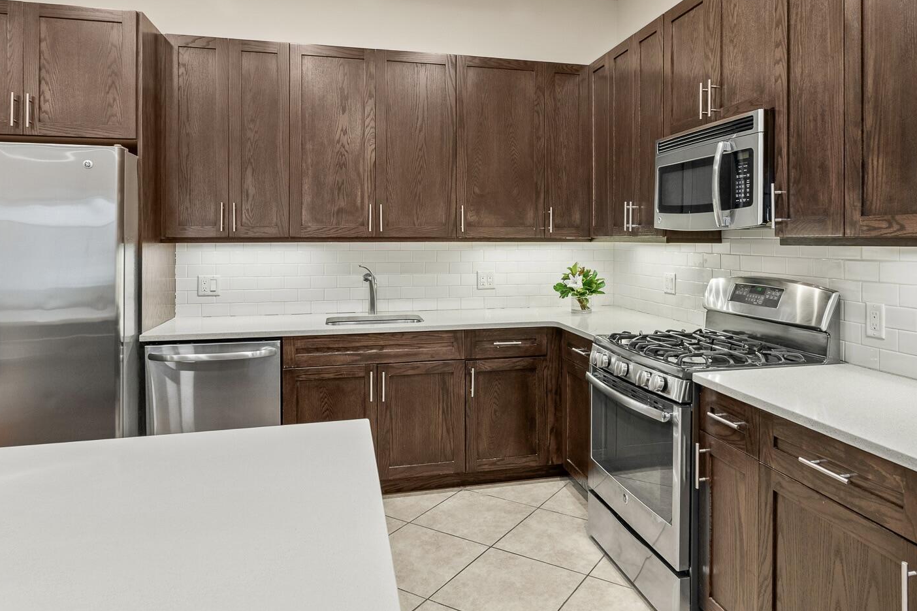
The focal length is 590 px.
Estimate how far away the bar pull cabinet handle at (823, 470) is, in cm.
147.2
